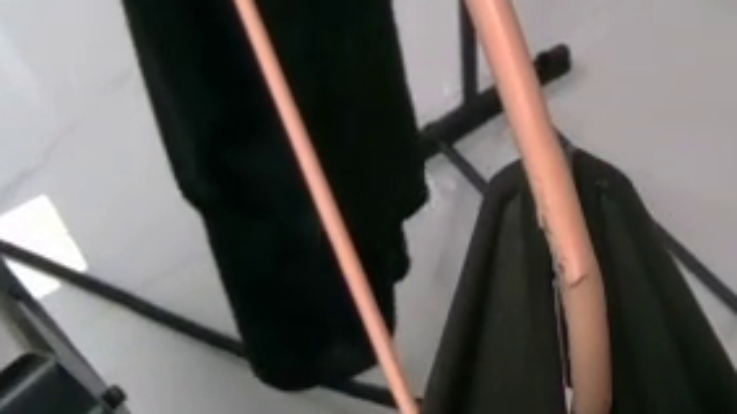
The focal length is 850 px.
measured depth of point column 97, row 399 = 16in.
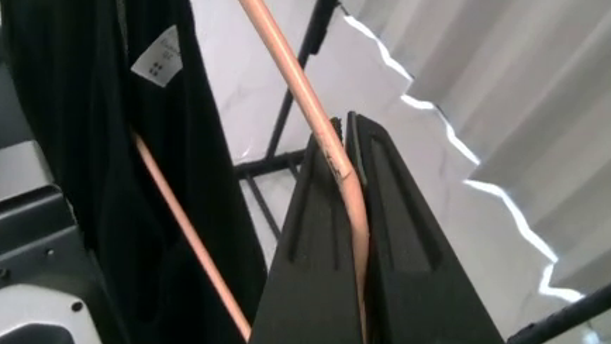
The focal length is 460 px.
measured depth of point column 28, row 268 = 14in.
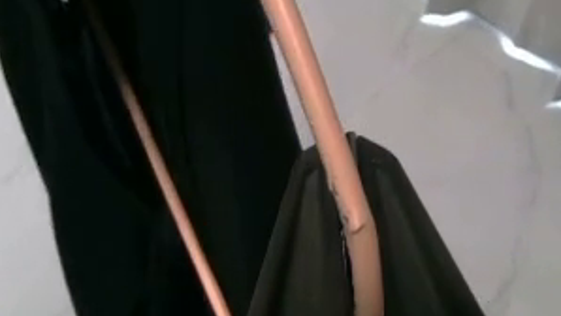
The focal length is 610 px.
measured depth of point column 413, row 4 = 66in.
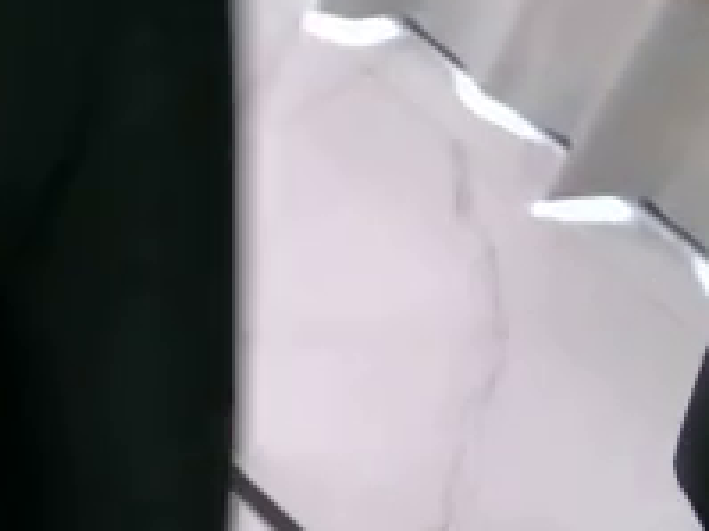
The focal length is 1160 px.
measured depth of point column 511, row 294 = 57in.
